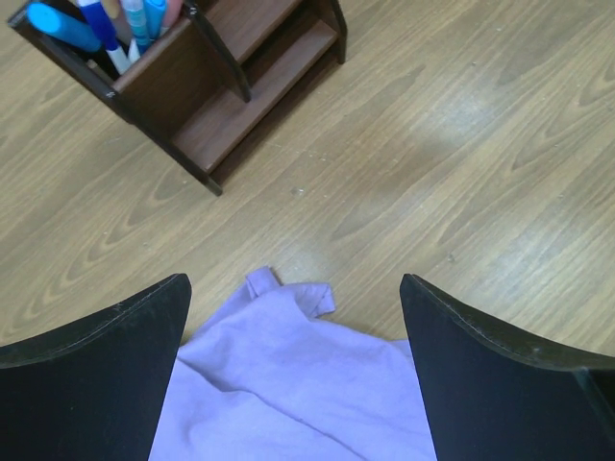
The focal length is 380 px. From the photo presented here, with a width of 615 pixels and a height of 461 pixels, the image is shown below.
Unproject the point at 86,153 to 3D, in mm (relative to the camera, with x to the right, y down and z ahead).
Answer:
(-226, -83, 376)

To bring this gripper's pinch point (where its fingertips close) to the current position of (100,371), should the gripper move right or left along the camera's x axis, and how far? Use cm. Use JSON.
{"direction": "left", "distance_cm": 4.3}

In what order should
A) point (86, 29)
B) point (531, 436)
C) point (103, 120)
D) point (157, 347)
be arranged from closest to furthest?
1. point (531, 436)
2. point (157, 347)
3. point (86, 29)
4. point (103, 120)

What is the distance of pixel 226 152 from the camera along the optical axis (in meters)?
0.319

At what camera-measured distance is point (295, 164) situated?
35.8 cm

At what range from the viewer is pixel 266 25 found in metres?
0.288

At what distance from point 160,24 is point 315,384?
0.946 ft

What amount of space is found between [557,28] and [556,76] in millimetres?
51

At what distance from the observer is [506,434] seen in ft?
0.232

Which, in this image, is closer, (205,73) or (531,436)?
(531,436)

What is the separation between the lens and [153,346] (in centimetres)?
11.7

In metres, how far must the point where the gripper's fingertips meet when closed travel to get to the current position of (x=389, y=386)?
0.194

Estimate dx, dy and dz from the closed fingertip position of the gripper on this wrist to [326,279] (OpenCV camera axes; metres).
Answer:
(0.021, 0.022, 0.190)

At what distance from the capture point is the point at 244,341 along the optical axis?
30.8cm

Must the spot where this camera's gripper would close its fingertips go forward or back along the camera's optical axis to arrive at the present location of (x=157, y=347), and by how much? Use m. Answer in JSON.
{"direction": "back", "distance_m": 0.030}

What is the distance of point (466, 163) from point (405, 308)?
24.8 cm

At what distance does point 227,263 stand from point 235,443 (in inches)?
5.96

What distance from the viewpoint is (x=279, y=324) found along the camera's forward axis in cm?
29.5

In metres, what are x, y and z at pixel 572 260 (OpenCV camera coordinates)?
(0.230, 0.022, 0.327)

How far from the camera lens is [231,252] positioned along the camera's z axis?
0.349 m

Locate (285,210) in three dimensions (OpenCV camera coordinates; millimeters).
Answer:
(-22, -23, 352)

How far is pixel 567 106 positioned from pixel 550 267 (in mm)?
154

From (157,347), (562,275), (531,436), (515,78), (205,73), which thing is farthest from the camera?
(515,78)

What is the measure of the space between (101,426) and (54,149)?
1.256 feet

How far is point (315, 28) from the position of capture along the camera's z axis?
33.0cm

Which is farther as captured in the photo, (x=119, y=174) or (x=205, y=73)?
(x=119, y=174)

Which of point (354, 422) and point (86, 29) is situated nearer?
point (86, 29)
